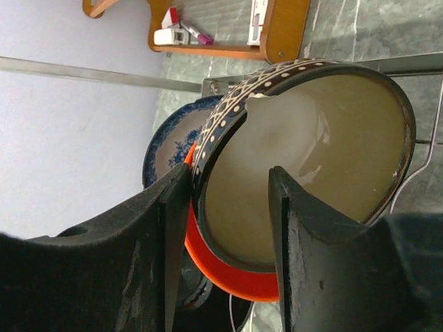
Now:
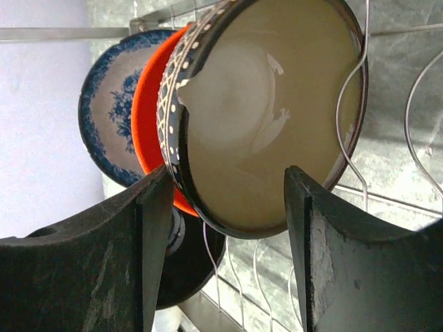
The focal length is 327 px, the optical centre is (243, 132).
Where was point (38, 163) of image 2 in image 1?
[83, 202]
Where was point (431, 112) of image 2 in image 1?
out of view
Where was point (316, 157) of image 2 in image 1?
hidden
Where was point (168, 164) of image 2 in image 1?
moved
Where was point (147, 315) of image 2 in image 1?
on the gripper
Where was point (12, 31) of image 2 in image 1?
[113, 77]
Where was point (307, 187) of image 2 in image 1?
on the gripper
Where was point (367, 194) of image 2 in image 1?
out of view
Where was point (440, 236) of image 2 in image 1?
on the gripper
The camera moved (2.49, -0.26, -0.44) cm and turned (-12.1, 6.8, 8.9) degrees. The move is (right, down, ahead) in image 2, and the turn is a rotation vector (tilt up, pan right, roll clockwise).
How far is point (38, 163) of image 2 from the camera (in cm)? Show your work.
Same point in image 1: (83, 202)
Lens distortion: small
Corrected for the turn = (83, 202) rotated by (12.1, -6.8, -8.9) degrees = (46, 162)
Parallax in x = 46 − 38 = 8 px, too small to triangulate
Depth by eye ≈ 75.8 cm
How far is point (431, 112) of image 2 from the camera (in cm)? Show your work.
Same point in image 1: out of view, so can't triangulate
Depth by eye ≈ 17.9 cm
